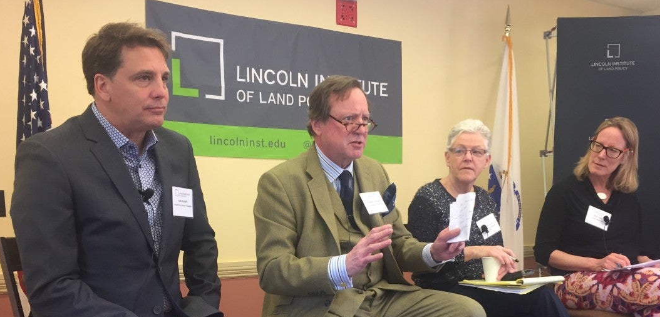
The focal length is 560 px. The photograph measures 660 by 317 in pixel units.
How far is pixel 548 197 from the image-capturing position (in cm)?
333

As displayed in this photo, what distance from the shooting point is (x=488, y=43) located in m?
4.89

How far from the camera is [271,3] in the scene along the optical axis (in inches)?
150

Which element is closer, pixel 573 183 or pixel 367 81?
pixel 573 183

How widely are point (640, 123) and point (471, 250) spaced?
261cm

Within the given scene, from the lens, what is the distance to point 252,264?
12.0 feet

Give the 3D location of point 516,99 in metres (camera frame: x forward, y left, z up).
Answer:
(4.68, -1.55, 0.49)

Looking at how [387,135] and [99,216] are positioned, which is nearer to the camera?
[99,216]

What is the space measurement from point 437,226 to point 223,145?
1501mm

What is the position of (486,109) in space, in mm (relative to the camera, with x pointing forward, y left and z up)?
(4881, -1352, 425)

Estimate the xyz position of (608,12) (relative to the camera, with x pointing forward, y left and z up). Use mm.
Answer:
(5498, -2707, 1416)

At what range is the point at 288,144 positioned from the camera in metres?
3.83

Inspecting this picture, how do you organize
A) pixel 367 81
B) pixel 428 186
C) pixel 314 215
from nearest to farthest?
pixel 314 215
pixel 428 186
pixel 367 81

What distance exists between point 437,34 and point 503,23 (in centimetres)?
75

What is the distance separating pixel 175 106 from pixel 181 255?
2.93 feet

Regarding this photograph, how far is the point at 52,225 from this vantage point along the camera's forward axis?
1639 mm

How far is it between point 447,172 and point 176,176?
9.95 ft

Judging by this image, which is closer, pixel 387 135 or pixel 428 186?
pixel 428 186

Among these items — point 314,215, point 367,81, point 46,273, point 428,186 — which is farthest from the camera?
point 367,81

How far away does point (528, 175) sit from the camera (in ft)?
16.6

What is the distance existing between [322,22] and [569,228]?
213 centimetres

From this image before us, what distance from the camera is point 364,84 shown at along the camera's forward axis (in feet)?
13.6

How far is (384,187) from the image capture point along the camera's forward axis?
98.7 inches
